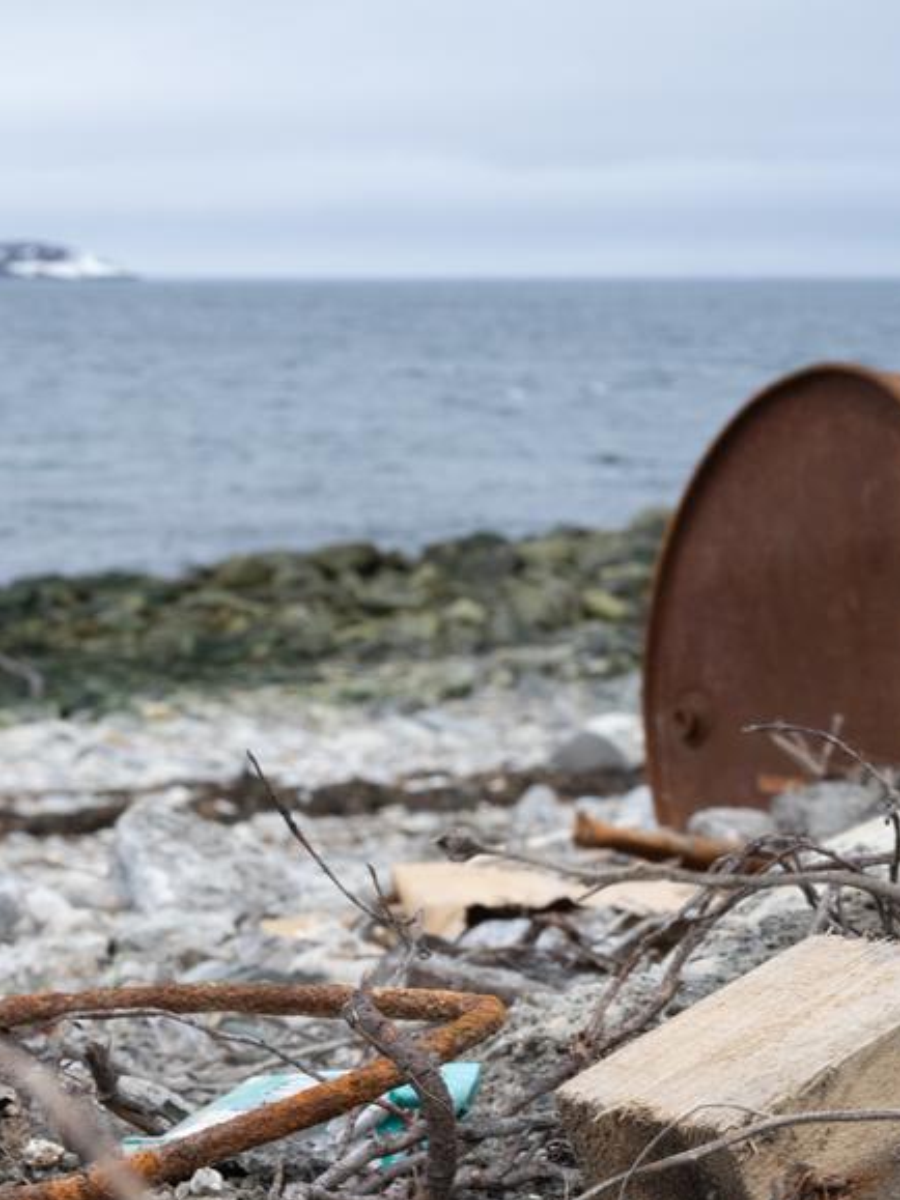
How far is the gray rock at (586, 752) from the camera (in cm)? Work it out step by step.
Edge pixels: (546, 761), (633, 761)
Real size ≈ 32.8 cm
Size in the image = 633 − 546 = 87 px
Focal length ≈ 2190 px
Depth = focal length × real size ÷ size in the image = 2190 × 32.8 ÷ 87 = 825.7 cm
